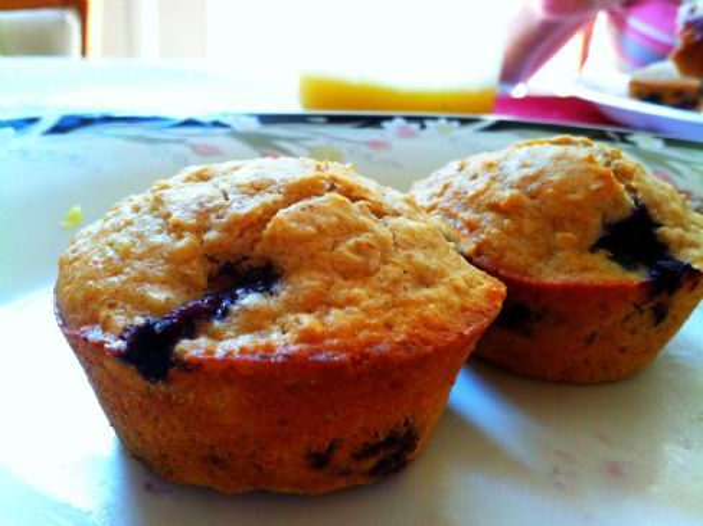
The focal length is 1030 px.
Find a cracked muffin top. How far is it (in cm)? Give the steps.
Position in the image: (272, 263)
Edges: (61, 258), (502, 288)
Size in the image = √((502 − 61)² + (288 − 258)²) = 442 px
Physical size ≈ 7.3 cm
Depth = focal length × physical size ÷ size in the image = 1030 × 7.3 ÷ 442 = 17.0 cm
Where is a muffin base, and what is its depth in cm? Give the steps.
Position in the image: (278, 412)
Edges: (105, 412), (442, 408)
Size in the image = √((442 − 105)² + (412 − 408)²) = 337 px
Physical size ≈ 5.4 cm
Depth = focal length × physical size ÷ size in the image = 1030 × 5.4 ÷ 337 = 16.5 cm
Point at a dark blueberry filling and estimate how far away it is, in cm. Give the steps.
Position in the image: (185, 322)
Edges: (126, 362), (271, 267)
Size in the image = √((271 − 126)² + (362 − 267)²) = 173 px
Physical size ≈ 2.7 cm
Depth = focal length × physical size ÷ size in the image = 1030 × 2.7 ÷ 173 = 16.1 cm
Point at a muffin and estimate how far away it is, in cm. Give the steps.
Position in the image: (272, 323)
Edges: (56, 310), (480, 332)
Size in the image = √((480 − 56)² + (332 − 310)²) = 425 px
Physical size ≈ 6.9 cm
Depth = focal length × physical size ÷ size in the image = 1030 × 6.9 ÷ 425 = 16.7 cm
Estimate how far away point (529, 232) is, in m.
0.204
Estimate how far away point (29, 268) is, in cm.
23.3
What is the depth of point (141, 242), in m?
0.174
